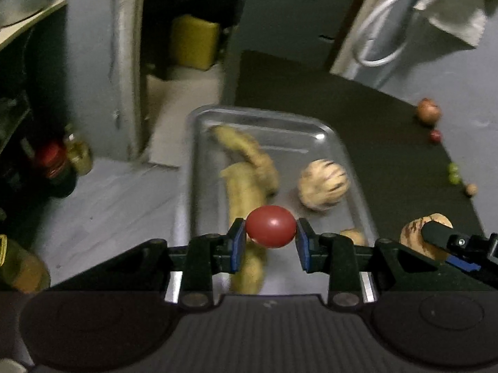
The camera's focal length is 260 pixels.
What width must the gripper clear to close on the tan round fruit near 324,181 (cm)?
5.6

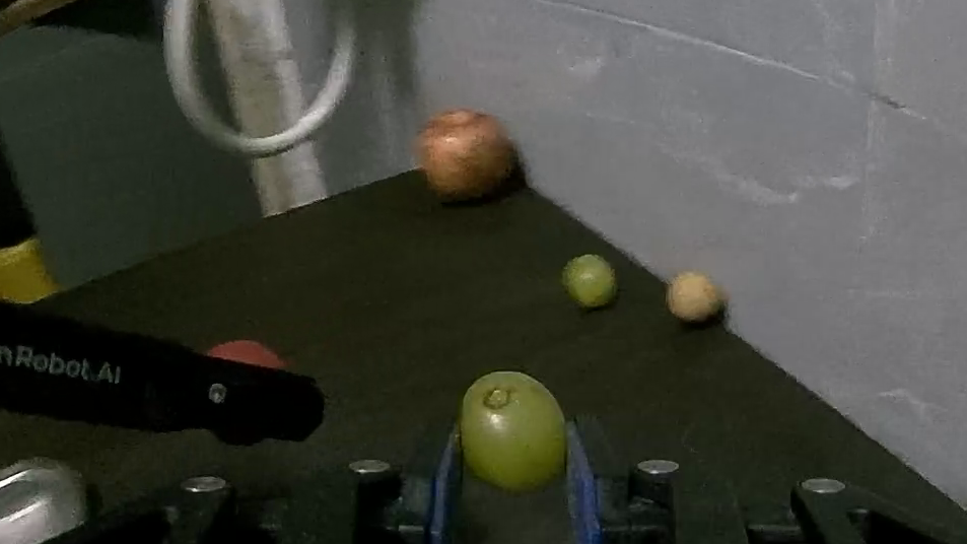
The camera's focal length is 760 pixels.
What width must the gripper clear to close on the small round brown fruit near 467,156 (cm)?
6.1

